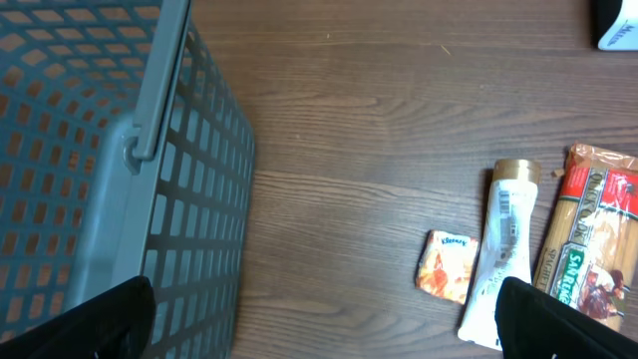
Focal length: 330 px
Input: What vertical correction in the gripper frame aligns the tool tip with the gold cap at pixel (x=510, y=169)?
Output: down 7.7 centimeters
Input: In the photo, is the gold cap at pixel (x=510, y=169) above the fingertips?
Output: yes
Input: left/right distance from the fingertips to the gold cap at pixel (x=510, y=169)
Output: right 21.6 centimeters
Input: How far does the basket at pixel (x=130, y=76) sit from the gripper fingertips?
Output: 41.8 centimeters
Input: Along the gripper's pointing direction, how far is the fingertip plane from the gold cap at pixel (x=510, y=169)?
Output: 26.4 centimeters
